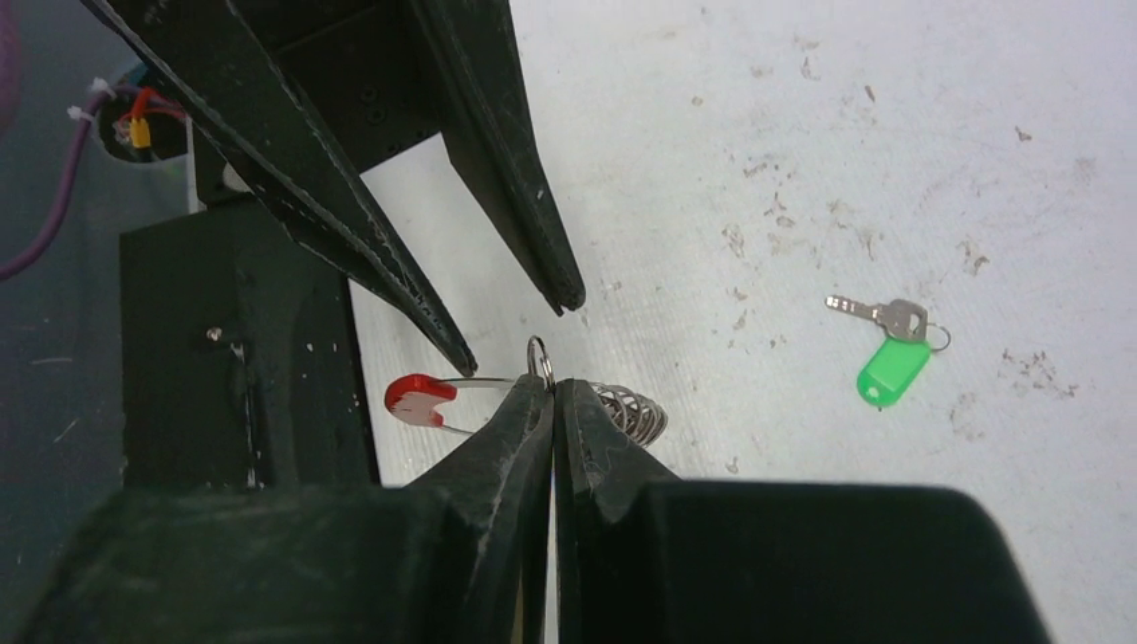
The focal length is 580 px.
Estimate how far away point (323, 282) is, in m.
0.346
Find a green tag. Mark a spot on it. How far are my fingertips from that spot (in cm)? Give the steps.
Where the fingertips would meet: at (552, 392), depth ≈ 14.9 cm
Green tag: at (889, 372), depth ≈ 30.5 cm
Forward = object depth − fingertip depth = 30.5 − 14.9 = 15.6 cm
Right of the fingertips ≈ 17.5 cm
Down from the fingertips ≈ 0.9 cm
Distance = √(forward² + right² + down²) = √(15.6² + 17.5² + 0.9²) = 23.5 cm
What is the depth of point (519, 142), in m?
0.138
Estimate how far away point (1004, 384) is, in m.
0.302
